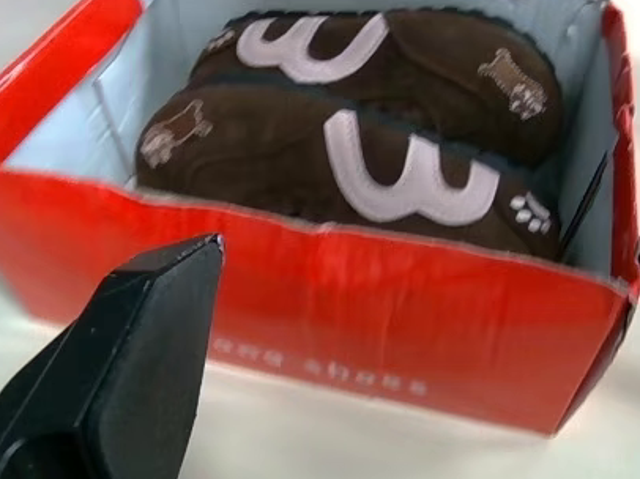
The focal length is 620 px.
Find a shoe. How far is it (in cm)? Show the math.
Location: (461, 76)
Opposite edges: (229, 25), (563, 105)
Size in pixels = √((563 − 229)² + (105 − 25)²) = 343 px
True size ≈ 14.0 cm
Depth = focal length × true size ÷ size in pixels = 620 × 14.0 ÷ 343 = 25.3 cm
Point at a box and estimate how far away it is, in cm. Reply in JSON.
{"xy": [456, 328], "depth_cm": 17.4}
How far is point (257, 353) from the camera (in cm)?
20.7
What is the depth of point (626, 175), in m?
0.17
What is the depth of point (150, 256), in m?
0.09
